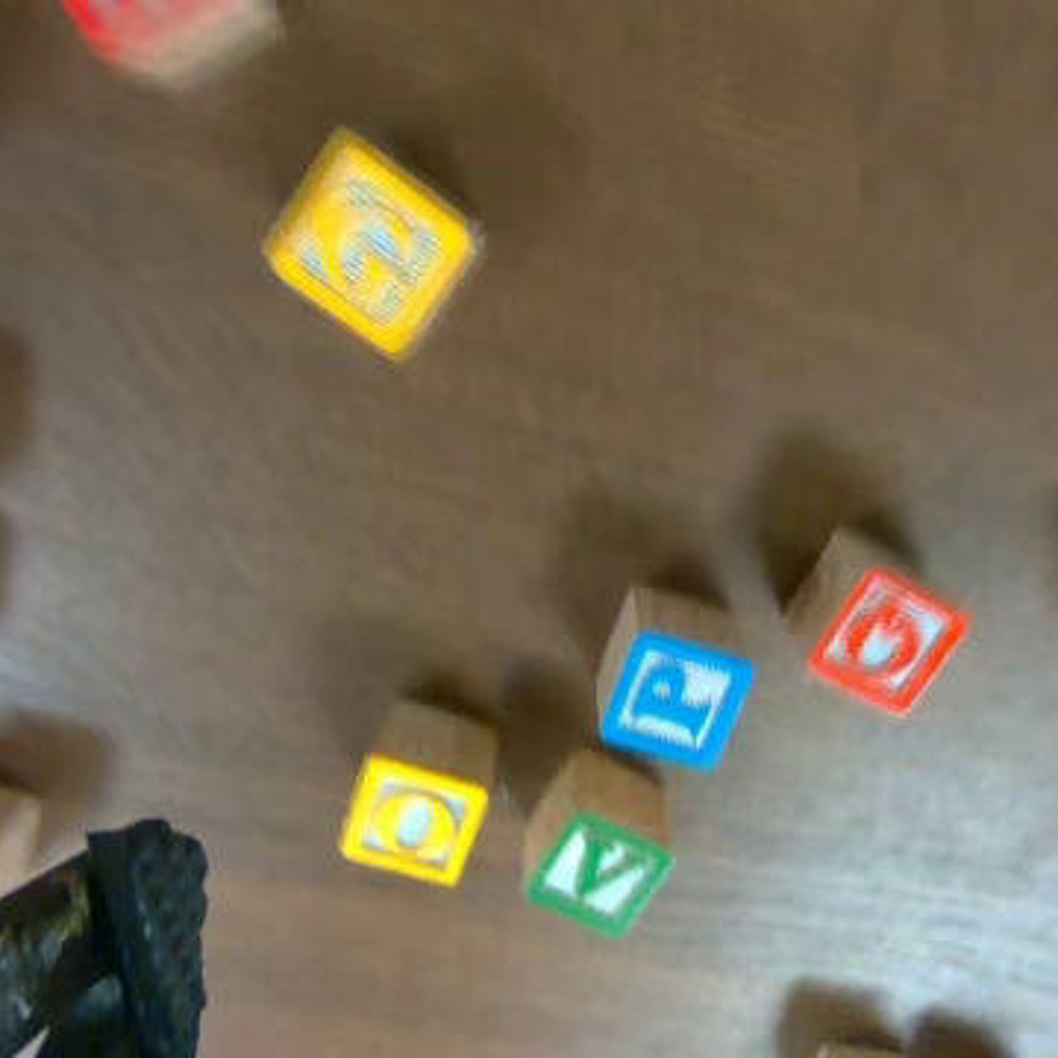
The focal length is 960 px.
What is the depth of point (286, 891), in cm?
27.7
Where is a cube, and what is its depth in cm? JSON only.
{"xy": [374, 245], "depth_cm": 19.5}
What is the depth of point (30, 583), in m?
0.243
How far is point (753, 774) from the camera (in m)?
0.275
